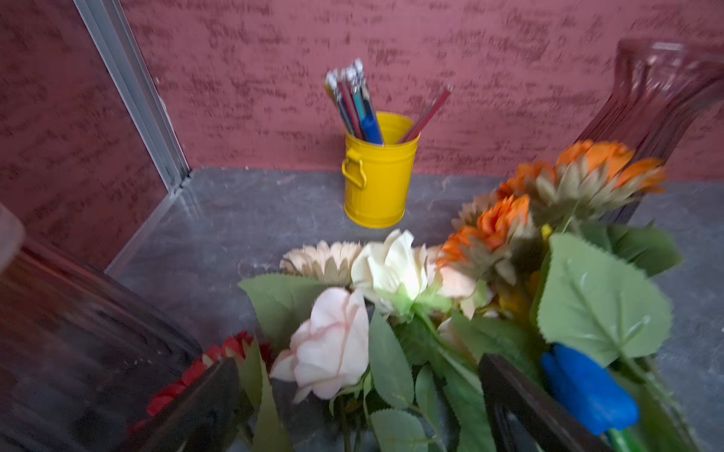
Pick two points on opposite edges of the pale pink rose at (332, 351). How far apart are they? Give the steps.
Real size ≈ 5.1 cm
Endpoints: (298, 328), (364, 372)
Size in the image = √((364 - 298)² + (372 - 328)²) = 79 px
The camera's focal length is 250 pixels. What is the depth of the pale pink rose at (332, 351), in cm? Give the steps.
Distance = focal length × real size / size in the image = 250 × 5.1 / 79 = 16.1 cm
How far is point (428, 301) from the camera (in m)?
0.212
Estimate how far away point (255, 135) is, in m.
0.435
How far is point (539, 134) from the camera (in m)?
0.450
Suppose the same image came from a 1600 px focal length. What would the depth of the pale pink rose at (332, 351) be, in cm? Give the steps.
Distance = focal length × real size / size in the image = 1600 × 5.1 / 79 = 103.3 cm
